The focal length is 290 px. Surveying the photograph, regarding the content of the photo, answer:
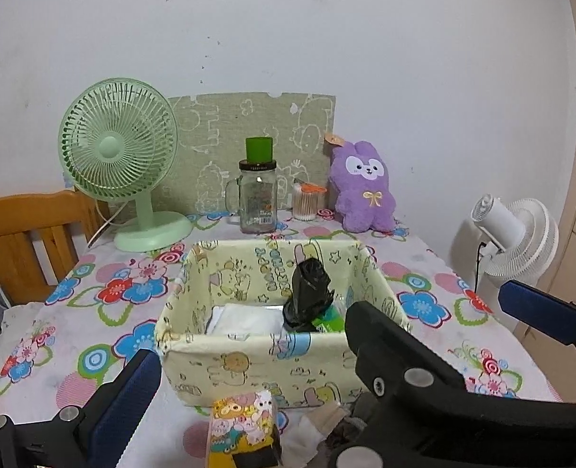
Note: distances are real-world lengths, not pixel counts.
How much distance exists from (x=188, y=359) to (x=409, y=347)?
0.17 meters

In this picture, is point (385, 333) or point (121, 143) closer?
point (385, 333)

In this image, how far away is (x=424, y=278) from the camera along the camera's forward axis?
445 millimetres

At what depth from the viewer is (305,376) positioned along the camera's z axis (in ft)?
0.68

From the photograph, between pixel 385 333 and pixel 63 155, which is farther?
pixel 63 155

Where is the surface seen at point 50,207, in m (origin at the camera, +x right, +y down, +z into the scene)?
(-0.606, -0.091, 0.567)

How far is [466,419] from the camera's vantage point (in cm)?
3.9

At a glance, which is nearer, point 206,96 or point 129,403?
point 129,403

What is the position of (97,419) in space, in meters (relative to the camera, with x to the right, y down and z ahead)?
(-0.053, 0.049, 0.055)

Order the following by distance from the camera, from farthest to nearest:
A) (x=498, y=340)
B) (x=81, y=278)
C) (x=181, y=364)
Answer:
(x=81, y=278)
(x=498, y=340)
(x=181, y=364)

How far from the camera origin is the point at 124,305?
14.17 inches

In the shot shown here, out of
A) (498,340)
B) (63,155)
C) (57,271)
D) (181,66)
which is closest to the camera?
(498,340)

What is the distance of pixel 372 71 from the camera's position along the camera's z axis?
608 mm

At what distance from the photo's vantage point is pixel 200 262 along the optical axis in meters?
0.31

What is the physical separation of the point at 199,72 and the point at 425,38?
0.57 meters

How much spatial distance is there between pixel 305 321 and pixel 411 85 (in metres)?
0.66

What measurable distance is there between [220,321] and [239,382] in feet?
0.34

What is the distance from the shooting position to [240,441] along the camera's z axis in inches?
6.55

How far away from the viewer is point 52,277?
0.66 m

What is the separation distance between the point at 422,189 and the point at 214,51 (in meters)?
0.64

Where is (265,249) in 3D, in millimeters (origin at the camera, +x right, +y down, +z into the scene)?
(-25, 18, 325)

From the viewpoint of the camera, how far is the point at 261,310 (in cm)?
31.8

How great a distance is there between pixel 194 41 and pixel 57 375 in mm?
663
